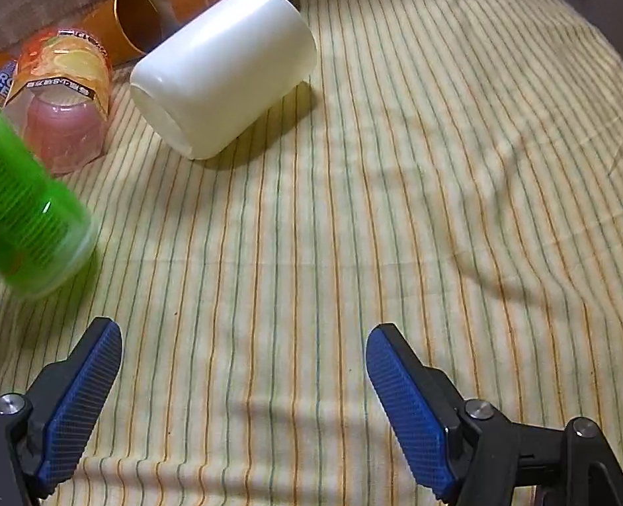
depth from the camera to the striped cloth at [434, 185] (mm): 193
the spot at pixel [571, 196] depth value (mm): 173
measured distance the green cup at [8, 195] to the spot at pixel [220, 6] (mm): 156
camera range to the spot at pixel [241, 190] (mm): 216
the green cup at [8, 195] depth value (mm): 147
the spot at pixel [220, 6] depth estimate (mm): 198
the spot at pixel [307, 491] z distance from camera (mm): 135
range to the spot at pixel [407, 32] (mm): 258
